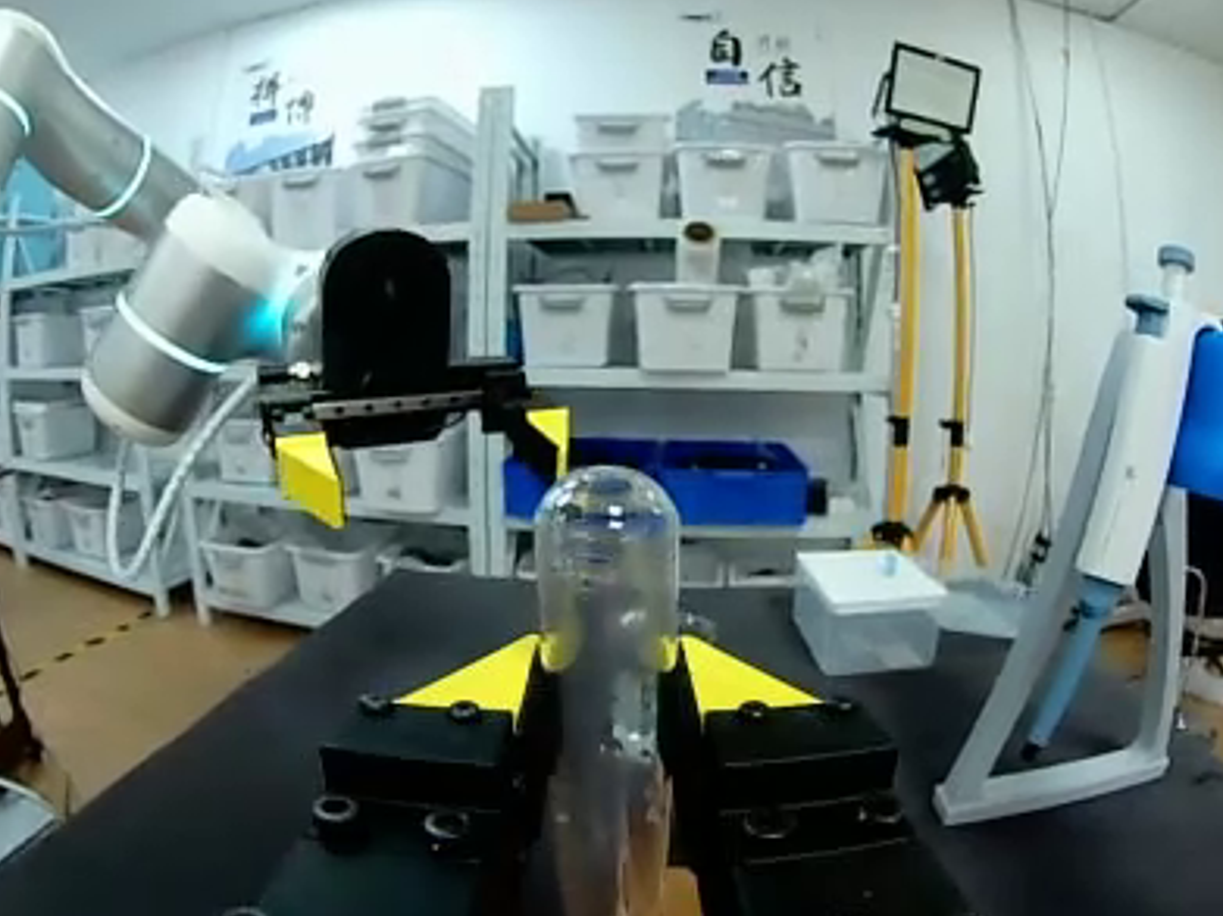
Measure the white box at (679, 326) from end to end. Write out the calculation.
Physical size ≈ 25.8 cm
Opposite edges: (636, 326), (733, 326)
Apparent size = 733 − 636 = 97 px
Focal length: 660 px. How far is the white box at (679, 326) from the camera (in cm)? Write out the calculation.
Depth = focal length × physical size ÷ apparent size = 660 × 25.8 ÷ 97 = 175.5 cm
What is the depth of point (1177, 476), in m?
0.199
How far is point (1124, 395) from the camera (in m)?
0.211
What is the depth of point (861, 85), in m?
2.190
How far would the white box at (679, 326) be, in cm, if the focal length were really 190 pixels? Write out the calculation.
Depth = focal length × physical size ÷ apparent size = 190 × 25.8 ÷ 97 = 50.5 cm
